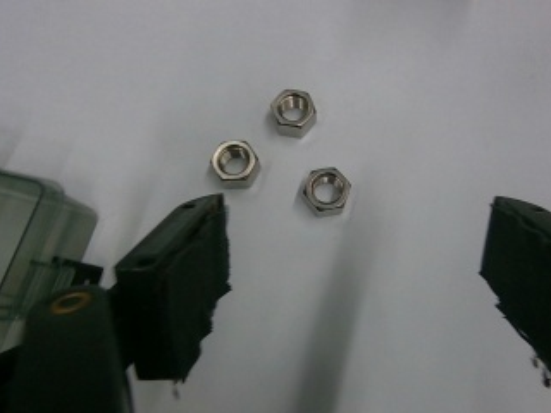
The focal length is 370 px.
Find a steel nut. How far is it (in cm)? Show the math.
Location: (235, 160)
Edge pixels: (212, 165), (259, 165)
Size in the image = 259 − 212 = 47 px
Actual size ≈ 2.2 cm
Distance = focal length × actual size ÷ size in the image = 370 × 2.2 ÷ 47 = 17.3 cm
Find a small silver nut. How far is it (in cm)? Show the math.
Location: (293, 100)
Edge pixels: (293, 90), (293, 136)
Size in the image = 136 − 90 = 46 px
Actual size ≈ 2.4 cm
Distance = focal length × actual size ÷ size in the image = 370 × 2.4 ÷ 46 = 19.3 cm
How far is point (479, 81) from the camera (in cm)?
20.7
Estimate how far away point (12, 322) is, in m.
0.134
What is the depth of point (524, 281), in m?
0.083
